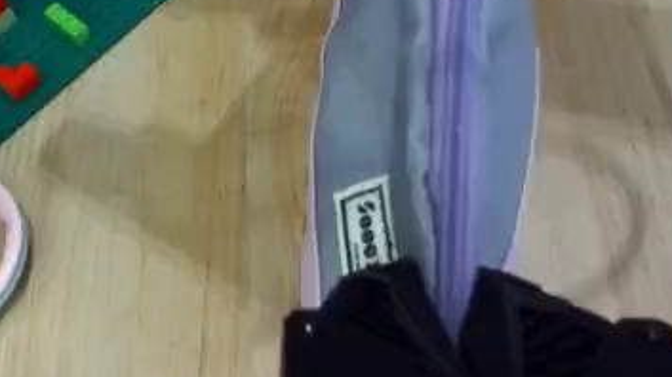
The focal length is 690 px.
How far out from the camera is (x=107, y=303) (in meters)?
0.272

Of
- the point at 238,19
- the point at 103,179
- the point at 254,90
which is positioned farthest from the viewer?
the point at 238,19

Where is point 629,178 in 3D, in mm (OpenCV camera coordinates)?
(117, -4, 293)

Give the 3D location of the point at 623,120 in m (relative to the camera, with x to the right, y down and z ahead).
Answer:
(0.120, -0.028, 0.307)

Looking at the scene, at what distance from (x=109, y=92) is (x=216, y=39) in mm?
57

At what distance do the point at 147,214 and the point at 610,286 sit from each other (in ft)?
0.612

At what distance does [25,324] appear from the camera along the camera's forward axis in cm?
26.8

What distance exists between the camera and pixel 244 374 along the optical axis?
0.257 m

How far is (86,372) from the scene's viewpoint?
0.849ft

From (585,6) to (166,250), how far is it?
22.0 centimetres

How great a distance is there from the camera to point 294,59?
0.329 metres

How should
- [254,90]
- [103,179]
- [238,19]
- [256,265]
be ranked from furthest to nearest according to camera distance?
[238,19], [254,90], [103,179], [256,265]

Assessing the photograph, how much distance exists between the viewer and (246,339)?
10.38 inches

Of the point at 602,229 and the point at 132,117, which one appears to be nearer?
the point at 602,229

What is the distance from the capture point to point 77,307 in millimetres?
272

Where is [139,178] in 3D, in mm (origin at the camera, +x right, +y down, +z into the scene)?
(-87, -5, 300)

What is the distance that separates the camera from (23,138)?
0.312 metres

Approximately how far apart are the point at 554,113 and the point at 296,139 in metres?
0.111

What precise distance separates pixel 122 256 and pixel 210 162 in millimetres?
56

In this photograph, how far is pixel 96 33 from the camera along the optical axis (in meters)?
0.337

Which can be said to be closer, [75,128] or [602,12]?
[75,128]

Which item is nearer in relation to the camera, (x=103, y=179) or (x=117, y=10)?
(x=103, y=179)
